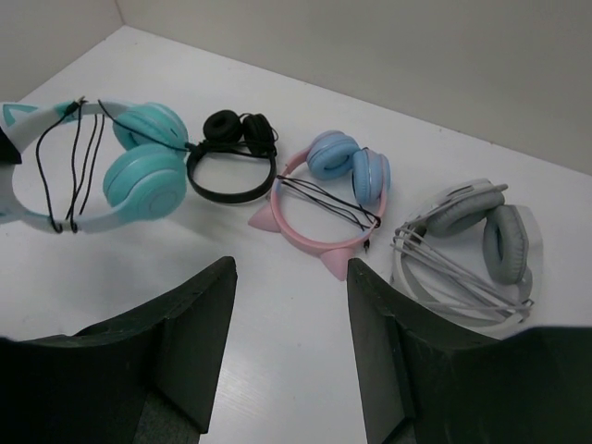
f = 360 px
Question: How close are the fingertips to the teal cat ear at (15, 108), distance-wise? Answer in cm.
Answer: 44.3 centimetres

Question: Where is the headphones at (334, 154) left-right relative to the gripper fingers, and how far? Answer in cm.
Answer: right by 5.0 centimetres

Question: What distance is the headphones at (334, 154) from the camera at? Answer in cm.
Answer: 56.3 centimetres

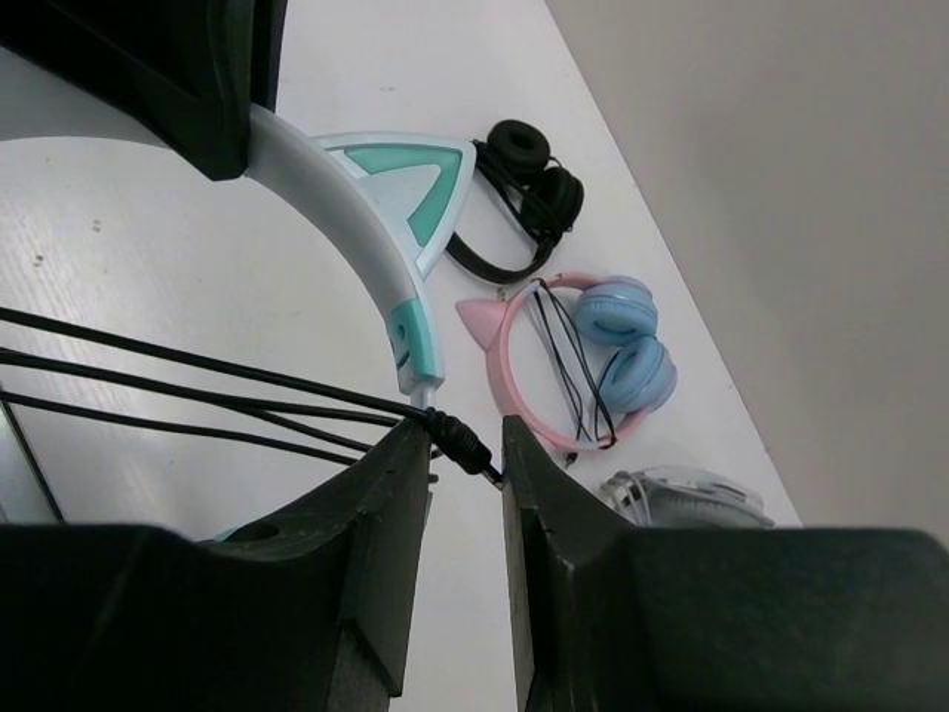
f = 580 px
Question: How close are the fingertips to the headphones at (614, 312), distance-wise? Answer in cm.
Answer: 44.6 centimetres

